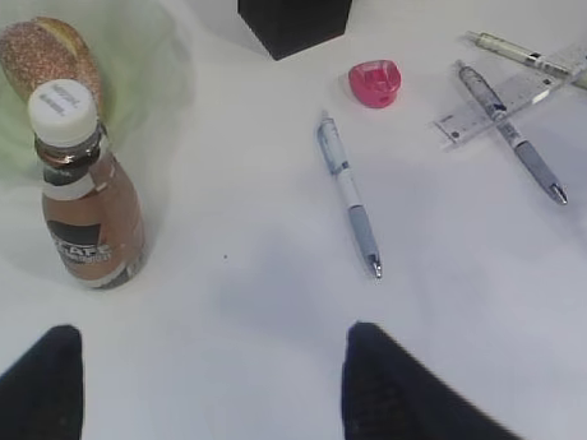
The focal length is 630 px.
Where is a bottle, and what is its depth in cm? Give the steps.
Location: (91, 208)
Endpoints: (42, 200), (122, 167)
Span in the image = √((122 − 42)² + (200 − 167)²) = 87 px
Actual span ≈ 4.8 cm
Distance = focal length × actual span ÷ span in the image = 630 × 4.8 ÷ 87 = 34.8 cm
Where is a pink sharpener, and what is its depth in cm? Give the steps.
Location: (374, 78)
Endpoints: (350, 84), (400, 84)
Span in the image = 400 − 350 = 50 px
Actual span ≈ 3.9 cm
Distance = focal length × actual span ÷ span in the image = 630 × 3.9 ÷ 50 = 49.1 cm
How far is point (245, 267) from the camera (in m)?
0.438
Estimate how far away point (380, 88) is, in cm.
50.3
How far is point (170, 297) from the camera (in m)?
0.426
